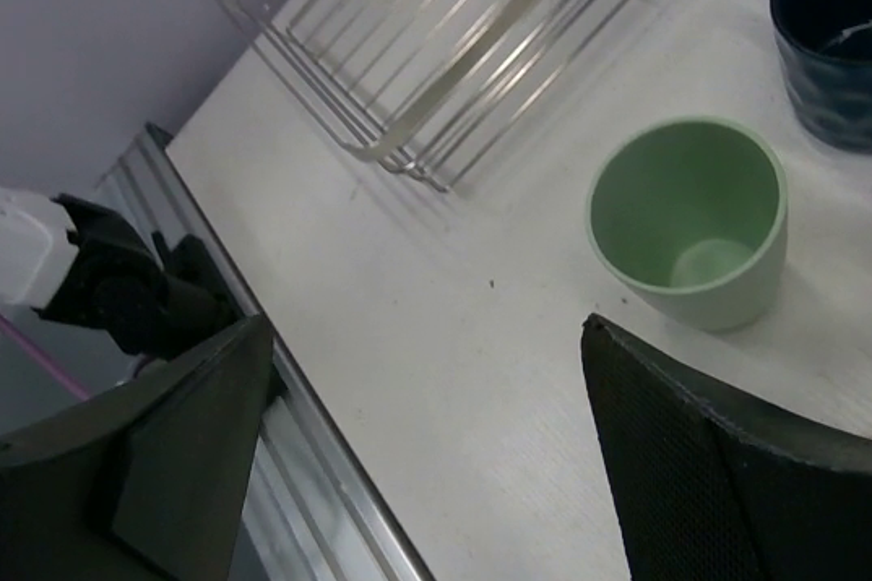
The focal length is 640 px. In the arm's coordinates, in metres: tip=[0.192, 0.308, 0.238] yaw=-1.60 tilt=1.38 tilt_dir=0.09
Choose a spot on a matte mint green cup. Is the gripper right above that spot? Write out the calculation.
Matte mint green cup: at (687, 221)
Where the gripper would land: (656, 453)
Gap right in the picture ≈ 0.041 m
Gap up in the picture ≈ 0.109 m
Picture right, in the arm's axes = (cos(yaw), sin(yaw)) = (cos(-1.60), sin(-1.60)) = (-0.029, -1.000)
Picture up, in the arm's axes = (-sin(yaw), cos(yaw)) = (1.000, -0.029)
Move = gap right · picture right + gap up · picture up = 0.041 · (-0.029, -1.000) + 0.109 · (1.000, -0.029) = (0.108, -0.044) m
Target = tip + move = (0.192, 0.308) + (0.108, -0.044) = (0.300, 0.264) m
Length of the move = √(0.108² + (-0.044)²) = 0.117 m
Lined up (within 0.02 m)? 0.117 ≥ 0.02, so no
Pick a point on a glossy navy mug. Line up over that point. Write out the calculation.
Glossy navy mug: at (854, 15)
Where the gripper would land: (656, 453)
Gap right in the picture ≈ 0.142 m
Gap up in the picture ≈ 0.205 m
Picture right, in the arm's axes = (cos(yaw), sin(yaw)) = (cos(-1.60), sin(-1.60)) = (-0.029, -1.000)
Picture up, in the arm's axes = (-sin(yaw), cos(yaw)) = (1.000, -0.029)
Move = gap right · picture right + gap up · picture up = 0.142 · (-0.029, -1.000) + 0.205 · (1.000, -0.029) = (0.201, -0.148) m
Target = tip + move = (0.192, 0.308) + (0.201, -0.148) = (0.393, 0.160) m
Length of the move = √(0.201² + (-0.148)²) = 0.250 m
Lined up before the move (within 0.02 m)? 0.250 ≥ 0.02, so no
